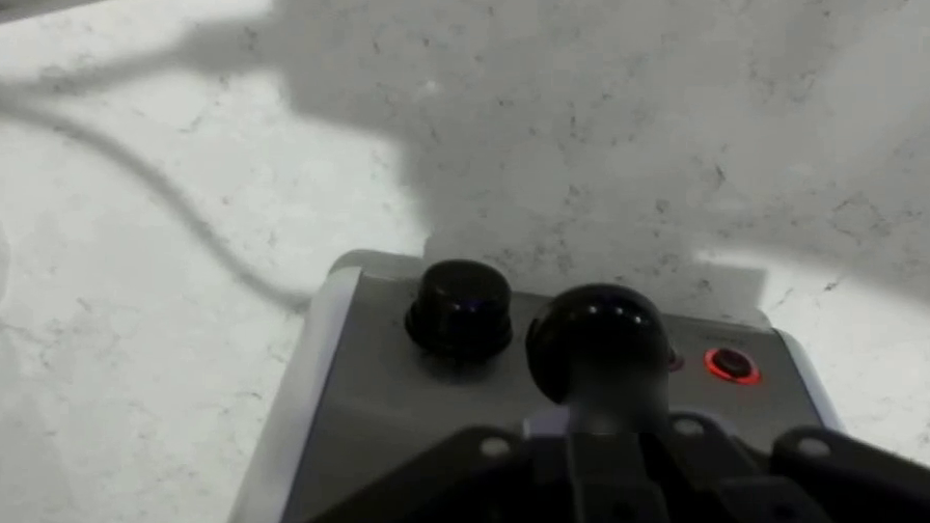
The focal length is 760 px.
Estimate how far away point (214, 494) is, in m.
0.33
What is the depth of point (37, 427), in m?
0.31
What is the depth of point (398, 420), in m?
0.18
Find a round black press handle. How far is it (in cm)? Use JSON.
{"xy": [599, 325], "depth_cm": 16.8}
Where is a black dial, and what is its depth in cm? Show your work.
Location: (463, 311)
Opposite edges: (417, 294), (511, 330)
Size in pixels = √((511 - 417)² + (330 - 294)²) = 101 px
Actual size ≈ 2.7 cm
Distance = focal length · actual size / size in pixels = 760 · 2.7 / 101 = 20.3 cm
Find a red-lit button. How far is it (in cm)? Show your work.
Location: (733, 365)
Opposite edges: (703, 358), (760, 372)
Size in pixels = √((760 - 703)² + (372 - 358)²) = 59 px
Actual size ≈ 1.6 cm
Distance = focal length · actual size / size in pixels = 760 · 1.6 / 59 = 20.6 cm
